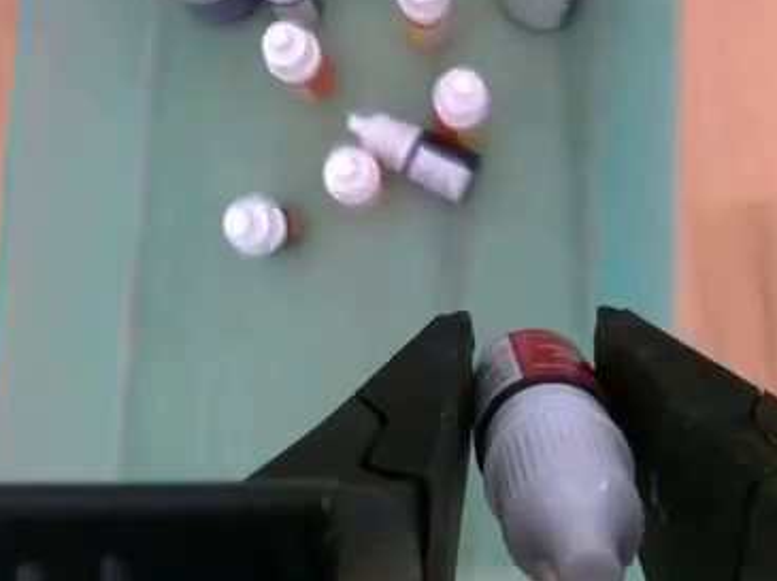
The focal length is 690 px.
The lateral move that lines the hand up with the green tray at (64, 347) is 15.5 cm left.
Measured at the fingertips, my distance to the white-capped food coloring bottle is 3.0 cm.
